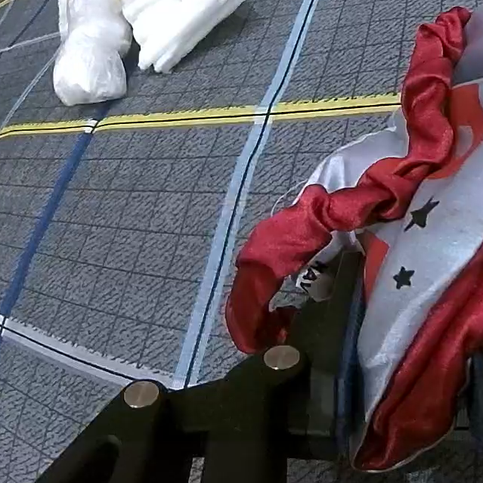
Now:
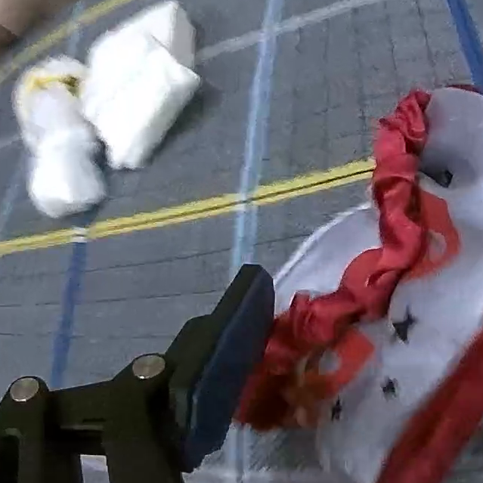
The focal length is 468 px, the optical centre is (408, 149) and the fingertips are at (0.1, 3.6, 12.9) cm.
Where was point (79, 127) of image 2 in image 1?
[115, 22]
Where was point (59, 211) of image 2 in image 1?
[74, 99]
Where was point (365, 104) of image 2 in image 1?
[404, 45]
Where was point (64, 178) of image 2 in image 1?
[88, 68]
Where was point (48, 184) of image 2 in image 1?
[71, 71]
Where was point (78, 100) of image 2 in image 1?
[120, 0]
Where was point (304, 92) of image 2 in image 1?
[347, 28]
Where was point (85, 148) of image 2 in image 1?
[116, 44]
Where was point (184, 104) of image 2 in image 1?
[225, 18]
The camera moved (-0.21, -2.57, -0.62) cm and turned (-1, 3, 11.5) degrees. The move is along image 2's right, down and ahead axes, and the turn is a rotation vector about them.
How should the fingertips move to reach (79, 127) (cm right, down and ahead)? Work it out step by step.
Match in image 1: (115, 22)
Lens distortion: too large to triangulate
Estimated depth: about 20.5 cm
Right of the camera: about -17.7 cm
Down from the camera: about -1.2 cm
From the fingertips = (right, down, depth) - fingertips = (-17.7, -1.2, 20.5) - (0.1, 3.6, 12.9) = (-17.8, -4.8, 7.6) cm
Is that point where the fingertips would close? no
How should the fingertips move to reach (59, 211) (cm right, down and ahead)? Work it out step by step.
Match in image 1: (74, 99)
Lens distortion: too large to triangulate
Estimated depth: about 19.2 cm
Right of the camera: about -18.2 cm
Down from the camera: about 3.2 cm
From the fingertips = (right, down, depth) - fingertips = (-18.2, 3.2, 19.2) - (0.1, 3.6, 12.9) = (-18.3, -0.4, 6.3) cm
Is that point where the fingertips would close? no
